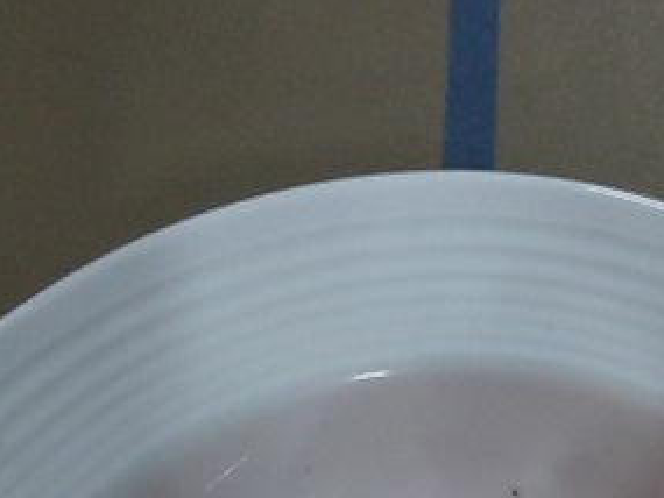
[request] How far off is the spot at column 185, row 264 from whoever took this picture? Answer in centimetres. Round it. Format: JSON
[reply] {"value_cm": 16}
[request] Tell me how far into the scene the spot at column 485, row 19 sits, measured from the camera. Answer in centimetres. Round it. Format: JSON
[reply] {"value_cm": 21}
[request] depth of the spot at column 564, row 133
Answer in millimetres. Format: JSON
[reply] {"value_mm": 205}
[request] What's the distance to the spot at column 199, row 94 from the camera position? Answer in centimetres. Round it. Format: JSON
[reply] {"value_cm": 21}
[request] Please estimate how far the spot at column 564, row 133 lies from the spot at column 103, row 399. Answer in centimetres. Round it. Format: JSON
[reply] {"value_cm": 10}
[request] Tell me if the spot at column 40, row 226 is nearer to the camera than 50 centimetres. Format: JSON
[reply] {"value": true}
